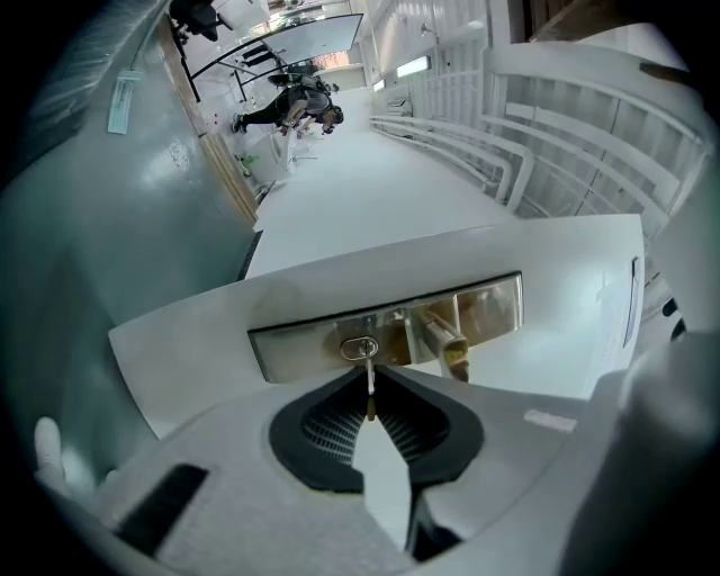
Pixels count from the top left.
The lock plate @ [304, 342] — depth?
(A) 9 centimetres
(B) 5 centimetres
(C) 15 centimetres
(C) 15 centimetres
Measure the lock plate @ [304, 342] to the oval keyhole @ [360, 347], straight line.
(A) 9 centimetres
(B) 5 centimetres
(B) 5 centimetres
how far away is the spot at pixel [466, 280] from the camera in this shot
(A) 14 centimetres
(B) 24 centimetres
(A) 14 centimetres
Camera-to-spot at pixel [466, 205] range?
(A) 123 centimetres
(B) 74 centimetres
(C) 45 centimetres
(A) 123 centimetres
Depth reading at the oval keyhole @ [360, 347]?
(A) 31 centimetres
(B) 15 centimetres
(B) 15 centimetres
please estimate depth for the spot at pixel [252, 388]
(A) 30 centimetres
(B) 16 centimetres
(C) 9 centimetres
(D) 5 centimetres
(B) 16 centimetres
Tell me which of the spot at pixel [236, 162] and the spot at pixel [332, 334] is more distant from the lens.
(A) the spot at pixel [332, 334]
(B) the spot at pixel [236, 162]
(B) the spot at pixel [236, 162]
Distance from the spot at pixel [252, 388] to the spot at pixel [493, 182]?
(A) 198 centimetres
(B) 99 centimetres
(C) 396 centimetres
(A) 198 centimetres
